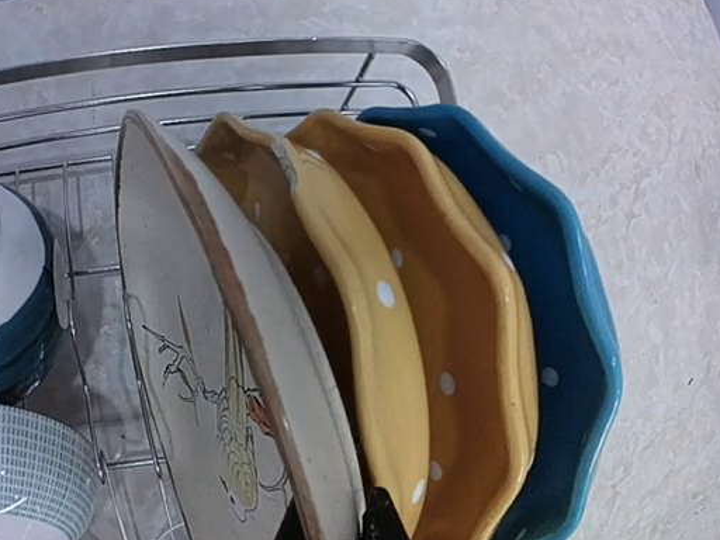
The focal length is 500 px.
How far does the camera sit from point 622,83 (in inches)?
16.02

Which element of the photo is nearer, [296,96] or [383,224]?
[383,224]

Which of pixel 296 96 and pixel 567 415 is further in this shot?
pixel 296 96

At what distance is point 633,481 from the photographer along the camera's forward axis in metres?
0.386

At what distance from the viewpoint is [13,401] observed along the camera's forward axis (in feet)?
0.553

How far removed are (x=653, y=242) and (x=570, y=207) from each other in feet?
1.132

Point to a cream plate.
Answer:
(217,388)

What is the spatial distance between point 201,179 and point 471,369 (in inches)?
3.28

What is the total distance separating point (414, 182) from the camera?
0.456 feet

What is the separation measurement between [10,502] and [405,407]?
160 millimetres

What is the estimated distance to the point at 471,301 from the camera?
127 millimetres

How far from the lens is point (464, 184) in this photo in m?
0.150

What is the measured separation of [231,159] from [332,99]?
18.1 cm

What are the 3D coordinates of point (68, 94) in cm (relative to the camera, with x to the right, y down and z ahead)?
(-18.2, -11.0, 26.1)

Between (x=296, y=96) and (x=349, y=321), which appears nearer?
(x=349, y=321)

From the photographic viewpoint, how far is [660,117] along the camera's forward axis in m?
0.423

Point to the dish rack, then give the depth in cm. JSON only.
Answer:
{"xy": [161, 58], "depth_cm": 17.9}

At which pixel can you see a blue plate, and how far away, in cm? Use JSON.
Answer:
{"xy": [568, 332], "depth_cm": 12.7}

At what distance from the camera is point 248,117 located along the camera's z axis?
11.62 inches

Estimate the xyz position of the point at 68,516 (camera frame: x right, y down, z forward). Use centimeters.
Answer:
(-12.3, 10.6, 16.8)
